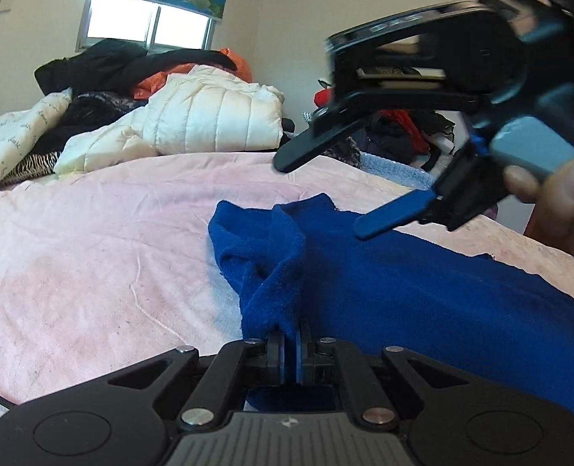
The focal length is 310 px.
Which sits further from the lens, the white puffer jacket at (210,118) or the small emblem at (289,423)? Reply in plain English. Looking at the small emblem at (289,423) and the white puffer jacket at (210,118), the one further back is the white puffer jacket.
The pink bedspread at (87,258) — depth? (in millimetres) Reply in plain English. The pink bedspread at (87,258) lies at roughly 204 mm from the camera.
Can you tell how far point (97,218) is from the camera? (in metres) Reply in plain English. The range from the camera to point (97,218) is 0.274 m.
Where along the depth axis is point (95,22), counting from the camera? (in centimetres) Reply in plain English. The depth of point (95,22) is 130.8 cm.
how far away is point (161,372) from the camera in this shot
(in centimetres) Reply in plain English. Point (161,372) sits 8.1 cm from the camera.
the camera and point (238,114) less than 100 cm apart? Yes
